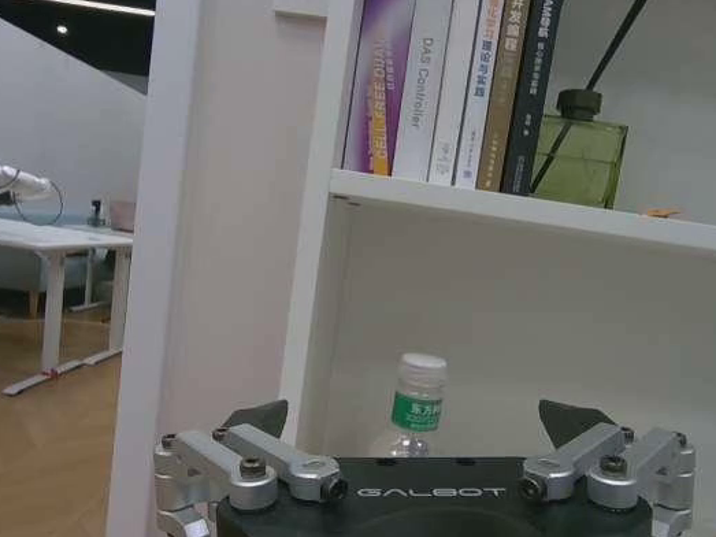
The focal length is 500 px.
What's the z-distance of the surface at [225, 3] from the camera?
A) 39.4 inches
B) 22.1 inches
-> B)
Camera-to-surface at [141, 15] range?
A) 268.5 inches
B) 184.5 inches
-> B)
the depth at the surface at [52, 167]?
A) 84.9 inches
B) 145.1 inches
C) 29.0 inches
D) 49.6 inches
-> B)
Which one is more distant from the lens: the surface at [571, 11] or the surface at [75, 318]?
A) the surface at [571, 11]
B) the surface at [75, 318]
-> B)
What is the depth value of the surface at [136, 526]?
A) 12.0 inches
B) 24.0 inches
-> B)
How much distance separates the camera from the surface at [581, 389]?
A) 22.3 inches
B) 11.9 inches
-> A)
